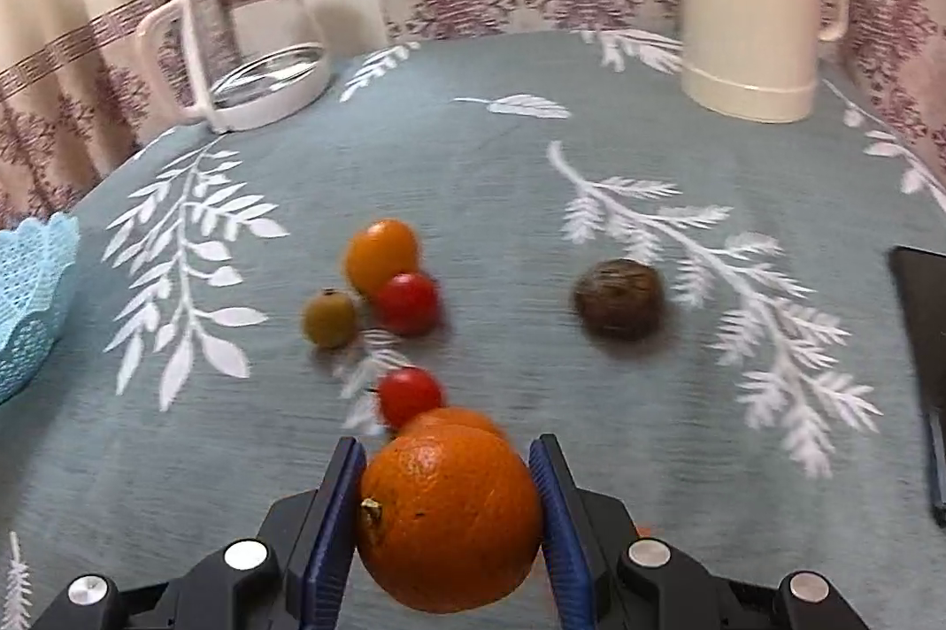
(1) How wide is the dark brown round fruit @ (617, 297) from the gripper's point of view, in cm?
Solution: About 4 centimetres.
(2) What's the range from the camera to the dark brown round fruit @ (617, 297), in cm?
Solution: About 23 centimetres.
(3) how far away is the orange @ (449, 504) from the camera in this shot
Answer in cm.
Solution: About 9 centimetres.
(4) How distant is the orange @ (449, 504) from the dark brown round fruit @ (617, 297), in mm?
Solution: About 158 millimetres.
